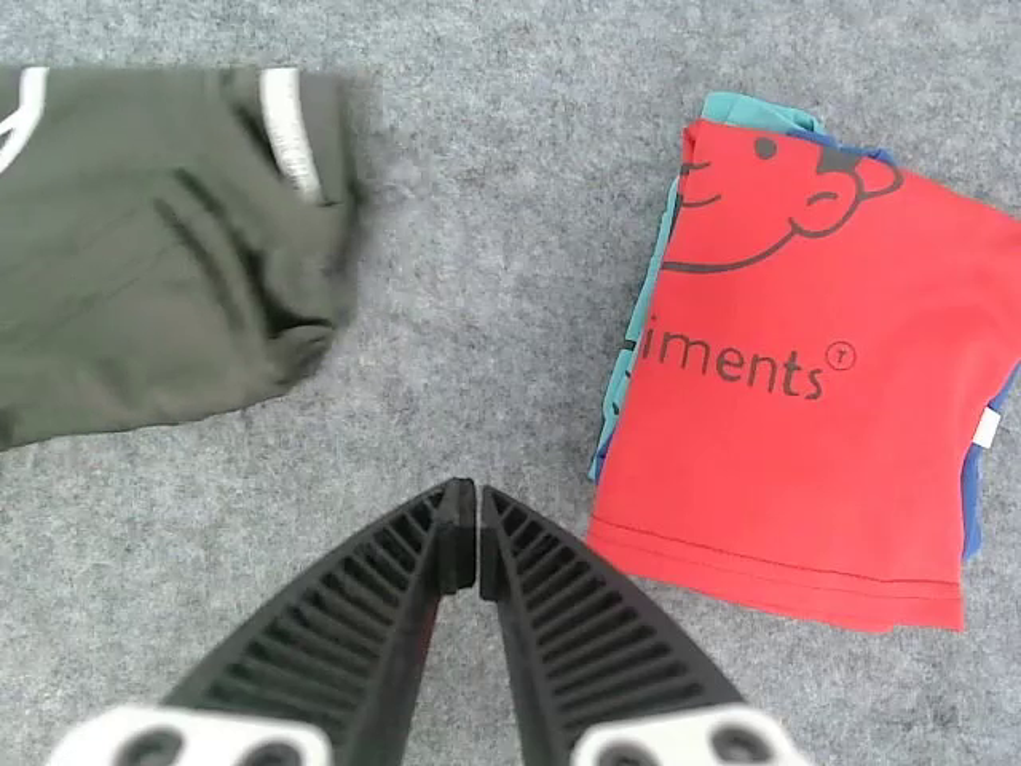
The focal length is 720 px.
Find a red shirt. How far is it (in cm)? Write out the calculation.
Pixel: (796, 399)
Opposite edges: (762, 609), (865, 149)
Span in the image = √((865 − 762)² + (609 − 149)²) = 471 px
True span ≈ 17.4 cm
Depth = focal length × true span ÷ span in the image = 720 × 17.4 ÷ 471 = 26.6 cm
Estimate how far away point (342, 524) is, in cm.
28.8
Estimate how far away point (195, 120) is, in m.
0.281
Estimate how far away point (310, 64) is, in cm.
29.4
